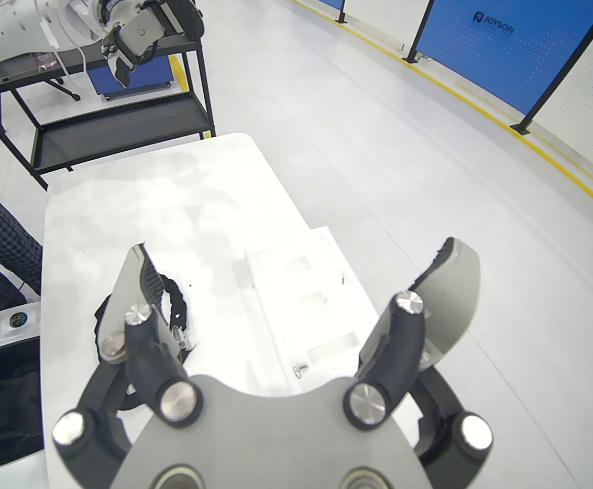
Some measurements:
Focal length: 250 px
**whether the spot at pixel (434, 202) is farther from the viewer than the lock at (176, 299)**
yep

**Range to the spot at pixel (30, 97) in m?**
1.78 m

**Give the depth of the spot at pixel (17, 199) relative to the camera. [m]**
1.30 m

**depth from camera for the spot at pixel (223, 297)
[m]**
0.51 m

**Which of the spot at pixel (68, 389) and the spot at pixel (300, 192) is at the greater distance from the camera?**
the spot at pixel (300, 192)

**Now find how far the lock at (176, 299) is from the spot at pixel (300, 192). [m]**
1.11 m

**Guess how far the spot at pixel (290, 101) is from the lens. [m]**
2.03 m

